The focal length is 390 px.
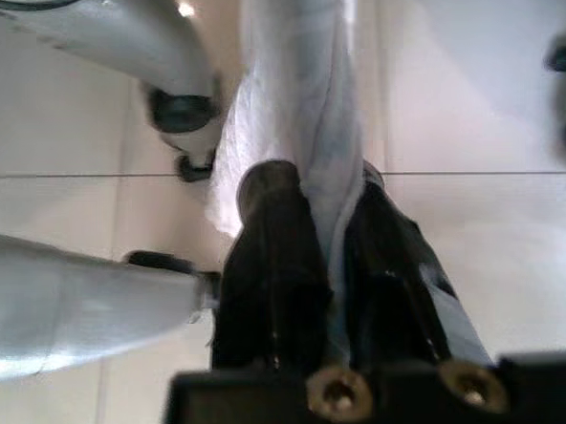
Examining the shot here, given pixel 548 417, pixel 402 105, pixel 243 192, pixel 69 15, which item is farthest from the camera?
pixel 402 105

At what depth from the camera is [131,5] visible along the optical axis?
0.305 metres

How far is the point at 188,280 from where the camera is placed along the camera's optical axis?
447mm

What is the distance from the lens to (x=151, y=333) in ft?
1.232

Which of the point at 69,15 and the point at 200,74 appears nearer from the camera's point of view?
the point at 69,15

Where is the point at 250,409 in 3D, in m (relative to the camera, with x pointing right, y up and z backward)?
(-0.005, -0.031, -0.059)

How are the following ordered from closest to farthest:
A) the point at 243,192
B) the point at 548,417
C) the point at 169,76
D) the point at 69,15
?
the point at 548,417 < the point at 243,192 < the point at 69,15 < the point at 169,76

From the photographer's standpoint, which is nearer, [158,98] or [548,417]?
[548,417]

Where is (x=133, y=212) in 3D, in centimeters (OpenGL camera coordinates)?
(-31.1, -0.1, -79.1)

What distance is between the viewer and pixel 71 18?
284 millimetres

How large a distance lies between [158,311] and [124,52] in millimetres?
247

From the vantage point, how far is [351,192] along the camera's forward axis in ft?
0.231

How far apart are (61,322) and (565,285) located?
2.633 feet

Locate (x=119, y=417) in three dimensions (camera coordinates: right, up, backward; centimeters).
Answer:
(-31.6, -39.7, -72.8)

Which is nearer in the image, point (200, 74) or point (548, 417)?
point (548, 417)

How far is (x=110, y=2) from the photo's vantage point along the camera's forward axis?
289 mm

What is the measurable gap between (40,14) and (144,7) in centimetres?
7.9

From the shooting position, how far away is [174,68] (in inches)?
15.19

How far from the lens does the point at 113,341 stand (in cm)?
33.4

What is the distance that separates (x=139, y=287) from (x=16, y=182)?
0.687m

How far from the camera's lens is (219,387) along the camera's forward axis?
0.061 m

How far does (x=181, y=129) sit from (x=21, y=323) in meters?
0.301
